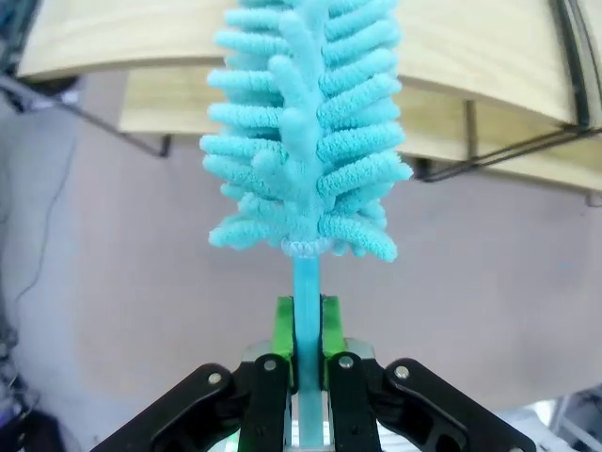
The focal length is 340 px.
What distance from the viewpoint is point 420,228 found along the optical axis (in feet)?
1.768

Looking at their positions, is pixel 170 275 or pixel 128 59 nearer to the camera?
pixel 128 59

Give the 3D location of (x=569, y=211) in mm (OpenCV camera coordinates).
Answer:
(617, -49, 586)

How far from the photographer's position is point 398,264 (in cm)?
53.4

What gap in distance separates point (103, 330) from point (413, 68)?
54.9 centimetres

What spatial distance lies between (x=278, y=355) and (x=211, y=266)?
1.331ft

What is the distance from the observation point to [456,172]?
54.0 centimetres

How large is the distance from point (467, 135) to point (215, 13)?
0.342m

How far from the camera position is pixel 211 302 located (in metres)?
0.500

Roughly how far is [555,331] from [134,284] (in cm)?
84.8

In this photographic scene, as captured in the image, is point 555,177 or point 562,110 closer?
point 562,110

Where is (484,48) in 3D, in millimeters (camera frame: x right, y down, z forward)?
(133, -128, 187)

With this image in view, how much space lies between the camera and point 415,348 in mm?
540

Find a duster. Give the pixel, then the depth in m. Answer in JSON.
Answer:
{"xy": [306, 141], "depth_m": 0.118}

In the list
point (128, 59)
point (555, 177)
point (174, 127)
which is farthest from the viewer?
point (555, 177)

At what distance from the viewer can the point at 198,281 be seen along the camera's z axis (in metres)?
0.498

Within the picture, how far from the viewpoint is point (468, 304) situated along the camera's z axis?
1.812ft

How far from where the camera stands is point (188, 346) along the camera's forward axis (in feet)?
1.630
